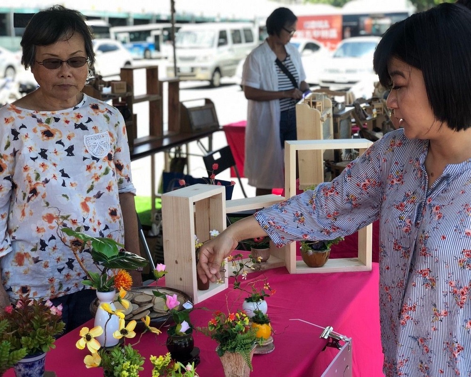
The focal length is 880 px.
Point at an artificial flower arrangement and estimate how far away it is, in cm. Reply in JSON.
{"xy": [105, 260], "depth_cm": 201.4}
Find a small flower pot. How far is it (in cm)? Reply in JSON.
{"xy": [180, 345], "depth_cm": 200.0}
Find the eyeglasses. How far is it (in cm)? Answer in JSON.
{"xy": [59, 62], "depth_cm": 247.4}
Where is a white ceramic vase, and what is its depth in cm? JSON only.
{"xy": [106, 319], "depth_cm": 204.9}
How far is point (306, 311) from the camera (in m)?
2.341
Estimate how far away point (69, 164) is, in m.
2.452
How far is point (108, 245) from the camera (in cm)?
201.3
